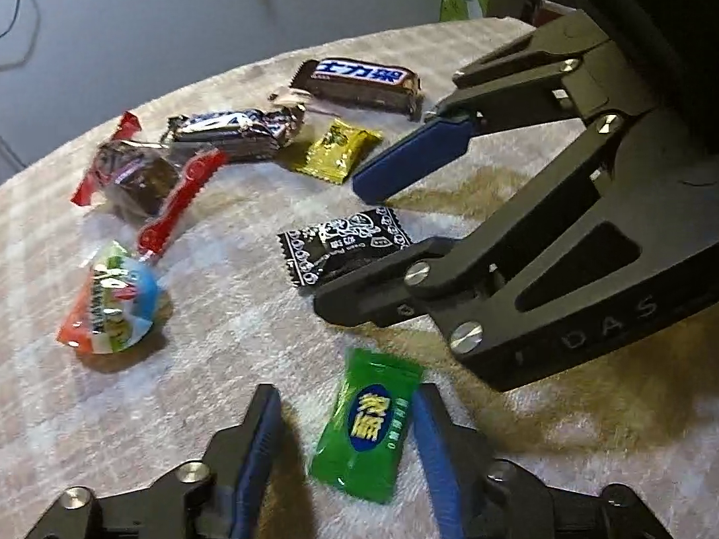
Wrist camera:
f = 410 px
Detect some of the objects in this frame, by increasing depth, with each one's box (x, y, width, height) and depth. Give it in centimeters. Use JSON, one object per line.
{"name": "green snack bag", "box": [310, 348, 113, 155], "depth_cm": 11.0}
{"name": "colorful round wrapped candy", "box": [57, 242, 103, 112], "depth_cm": 12.8}
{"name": "red wrapped candy", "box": [71, 112, 157, 147], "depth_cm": 15.3}
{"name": "brown chocolate bar", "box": [291, 57, 133, 64], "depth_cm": 21.3}

